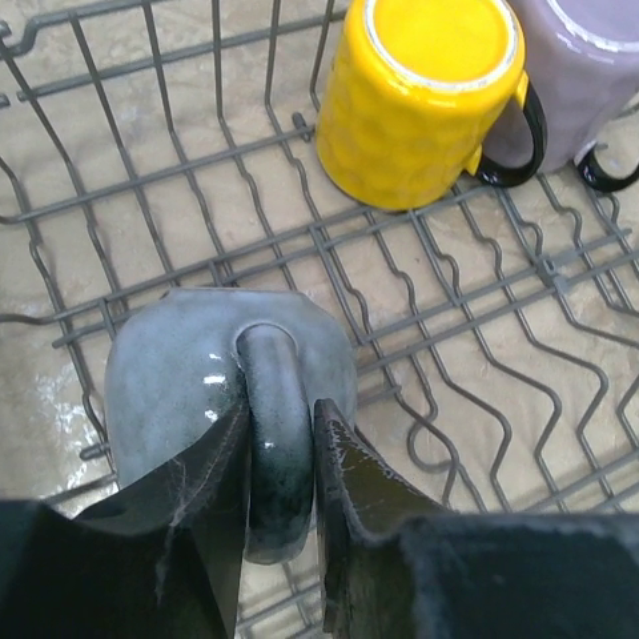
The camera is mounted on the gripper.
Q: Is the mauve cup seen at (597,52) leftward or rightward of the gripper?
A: right
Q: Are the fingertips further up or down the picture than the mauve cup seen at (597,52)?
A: down
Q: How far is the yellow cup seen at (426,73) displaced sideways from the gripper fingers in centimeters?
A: right 5.7
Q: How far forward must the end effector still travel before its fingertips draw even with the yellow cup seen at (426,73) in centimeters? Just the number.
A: 14.0
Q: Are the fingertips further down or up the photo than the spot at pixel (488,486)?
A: up
